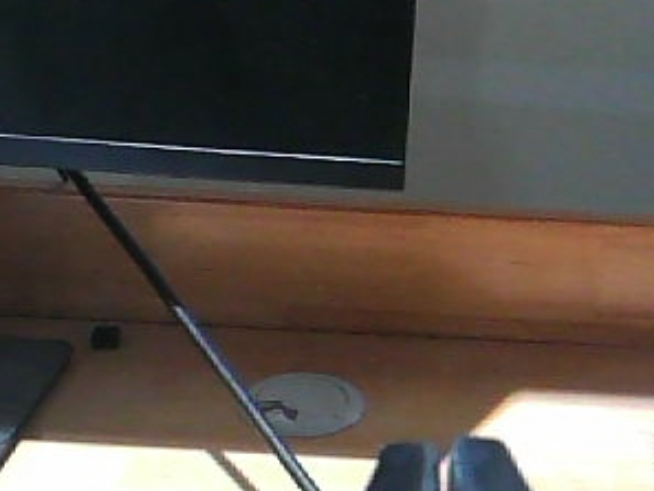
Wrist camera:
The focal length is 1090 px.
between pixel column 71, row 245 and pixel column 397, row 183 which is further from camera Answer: pixel column 71, row 245
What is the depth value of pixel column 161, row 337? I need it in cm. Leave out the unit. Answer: 65.3
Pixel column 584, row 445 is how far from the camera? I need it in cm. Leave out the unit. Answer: 55.3
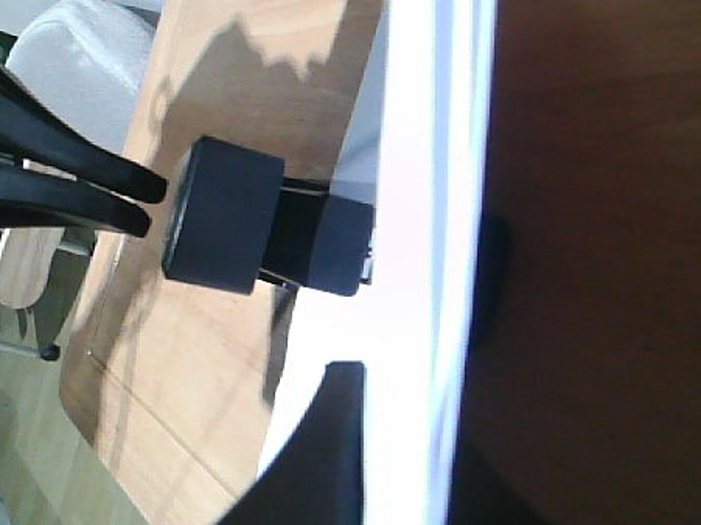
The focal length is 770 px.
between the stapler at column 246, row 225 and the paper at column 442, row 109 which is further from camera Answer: stapler
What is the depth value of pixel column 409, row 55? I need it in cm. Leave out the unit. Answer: 8.3
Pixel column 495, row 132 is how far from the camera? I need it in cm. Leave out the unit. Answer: 22.0
